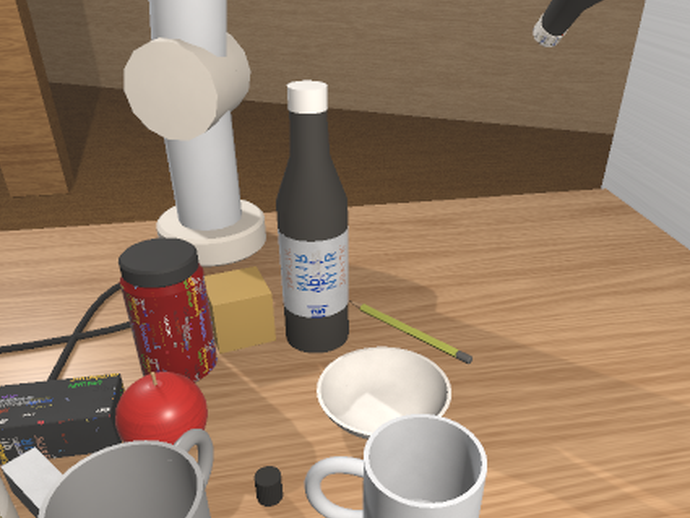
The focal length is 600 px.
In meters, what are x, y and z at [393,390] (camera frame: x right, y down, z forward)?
(0.041, 0.111, 0.500)

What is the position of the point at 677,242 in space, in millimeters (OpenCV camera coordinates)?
(417, -20, 741)

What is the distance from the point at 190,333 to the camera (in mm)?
490

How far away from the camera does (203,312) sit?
49.7cm

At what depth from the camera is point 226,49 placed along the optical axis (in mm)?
644

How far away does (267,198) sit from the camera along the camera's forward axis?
2.502 m

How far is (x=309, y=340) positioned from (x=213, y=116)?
0.243 meters

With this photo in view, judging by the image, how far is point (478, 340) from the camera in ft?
1.862

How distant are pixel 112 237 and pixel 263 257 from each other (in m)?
0.196

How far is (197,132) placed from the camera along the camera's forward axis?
2.051 feet

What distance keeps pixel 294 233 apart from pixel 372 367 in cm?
13.2

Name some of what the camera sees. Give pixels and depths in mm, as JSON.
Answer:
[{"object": "pencil", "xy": [413, 332], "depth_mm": 569}, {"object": "jar", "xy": [168, 307], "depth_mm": 470}, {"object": "bowl", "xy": [380, 388], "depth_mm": 502}, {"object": "block", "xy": [241, 309], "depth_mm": 541}]

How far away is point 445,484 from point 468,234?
16.86 inches

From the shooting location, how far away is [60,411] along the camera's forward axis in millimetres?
438

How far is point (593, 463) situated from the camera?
0.431 meters
